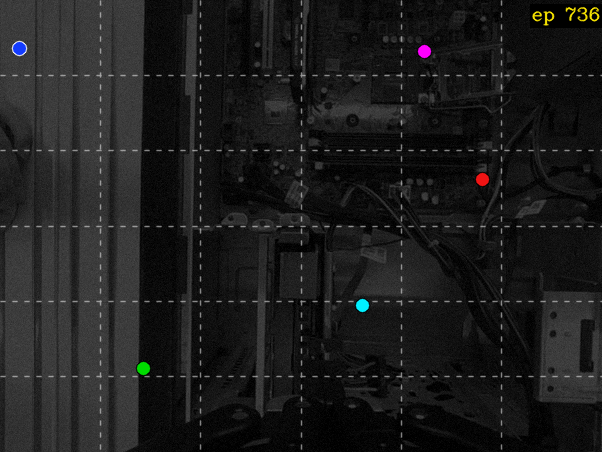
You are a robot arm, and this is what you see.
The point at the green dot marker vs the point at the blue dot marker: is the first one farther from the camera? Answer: No.
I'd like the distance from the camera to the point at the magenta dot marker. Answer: About 353 mm.
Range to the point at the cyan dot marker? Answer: About 375 mm.
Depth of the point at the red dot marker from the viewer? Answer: About 352 mm.
